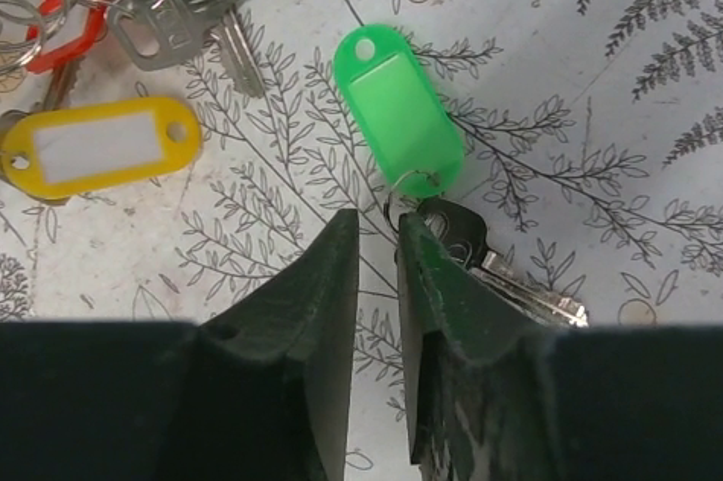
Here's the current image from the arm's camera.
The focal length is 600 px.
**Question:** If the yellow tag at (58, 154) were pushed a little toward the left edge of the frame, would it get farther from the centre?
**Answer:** yes

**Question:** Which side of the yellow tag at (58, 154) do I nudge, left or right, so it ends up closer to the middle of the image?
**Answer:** left

